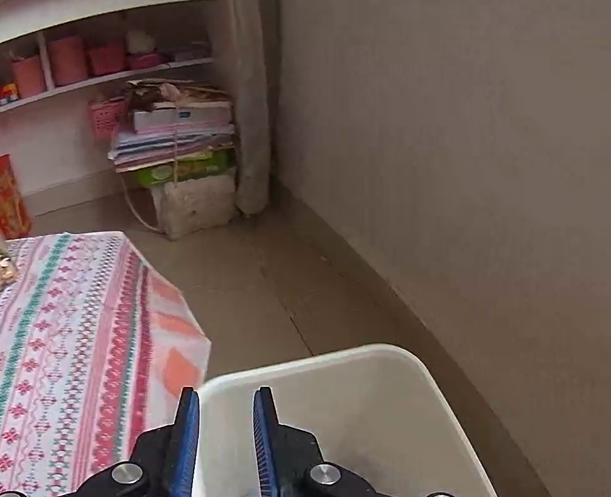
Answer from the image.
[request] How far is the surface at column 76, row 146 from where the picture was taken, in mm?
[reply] 1131 mm
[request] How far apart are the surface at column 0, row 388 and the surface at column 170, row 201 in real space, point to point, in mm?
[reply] 705 mm
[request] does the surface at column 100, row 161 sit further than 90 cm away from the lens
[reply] Yes
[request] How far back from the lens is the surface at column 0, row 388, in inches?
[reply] 10.9 in
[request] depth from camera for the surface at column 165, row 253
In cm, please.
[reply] 95.4 cm
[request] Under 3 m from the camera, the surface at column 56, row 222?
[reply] Yes
